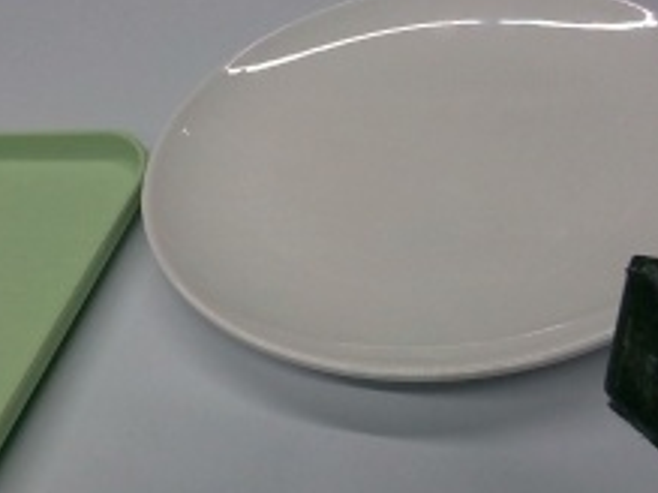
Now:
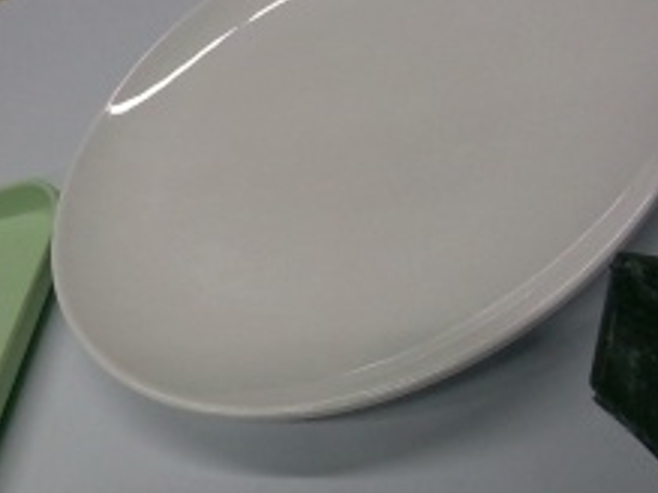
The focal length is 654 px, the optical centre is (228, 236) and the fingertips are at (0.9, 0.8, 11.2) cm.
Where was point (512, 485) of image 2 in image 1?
[558, 468]
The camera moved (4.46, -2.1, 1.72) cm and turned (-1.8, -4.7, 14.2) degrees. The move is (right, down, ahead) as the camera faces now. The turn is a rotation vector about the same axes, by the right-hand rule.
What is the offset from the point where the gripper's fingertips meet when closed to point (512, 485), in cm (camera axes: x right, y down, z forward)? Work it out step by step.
Same point in image 1: (558, 468)
Lens distortion: small
With the camera's turn undone = (558, 468) rotated by (1.8, 4.7, -14.2) degrees = (672, 358)
Disparity in x = 672 − 512 = 160 px
Pixels from centre = 672 − 228 = 444 px
Depth = (focal length × move right − pixels from centre × move ahead) / disparity = (654 × 4.46 − 444 × 1.72) / 160 = (2916.84 − 763.68) / 160 = 2153.16 / 160 = 13.5 cm
Right of the camera = (x − centre x) × depth / focal length = (512 − 228) × 13.5 / 654 = 5.9 cm
Down from the camera = (y − centre y) × depth / focal length = (485 − 236) × 13.5 / 654 = 5.1 cm
From the fingertips = (right, down, depth) − fingertips = (5.9, 5.1, 13.5) − (0.9, 0.8, 11.2) = (5.0, 4.3, 2.3) cm
Would the fingertips close on that exact spot? no
